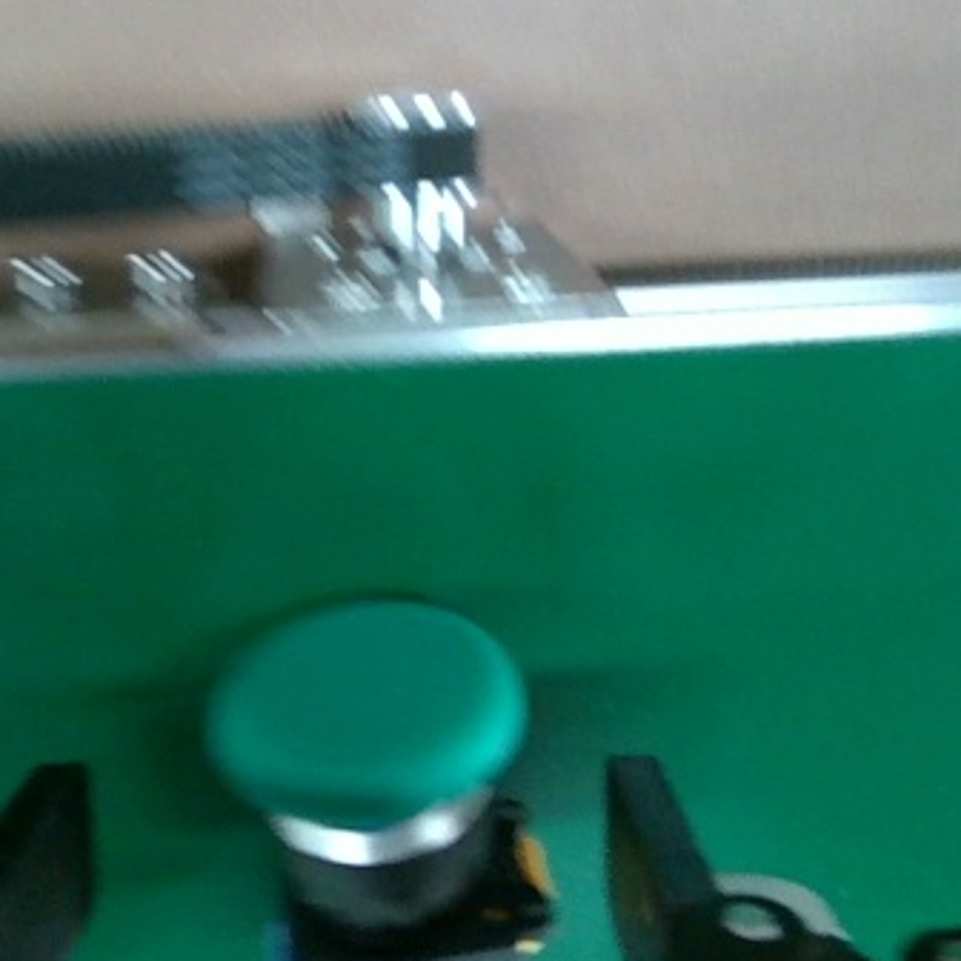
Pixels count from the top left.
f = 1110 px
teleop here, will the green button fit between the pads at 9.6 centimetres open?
Yep.

